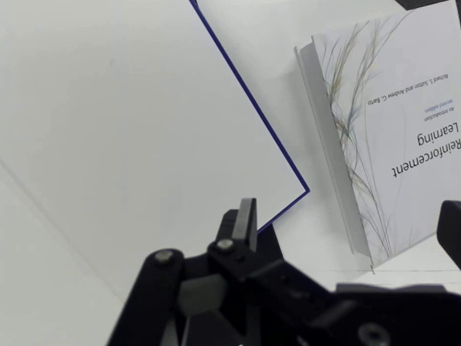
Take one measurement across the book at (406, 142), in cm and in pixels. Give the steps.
Real size ≈ 23.7 cm
Opposite edges: (373, 19), (432, 234)
Size in the image = √((432 - 373)² + (234 - 19)²) = 223 px
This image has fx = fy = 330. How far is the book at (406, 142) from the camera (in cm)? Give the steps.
Depth = focal length × real size / size in the image = 330 × 23.7 / 223 = 35.1 cm
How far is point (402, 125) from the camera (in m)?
0.345
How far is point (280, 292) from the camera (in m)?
0.086
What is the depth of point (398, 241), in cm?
35.7
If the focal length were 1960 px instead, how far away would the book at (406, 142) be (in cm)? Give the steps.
Depth = focal length × real size / size in the image = 1960 × 23.7 / 223 = 208.3 cm
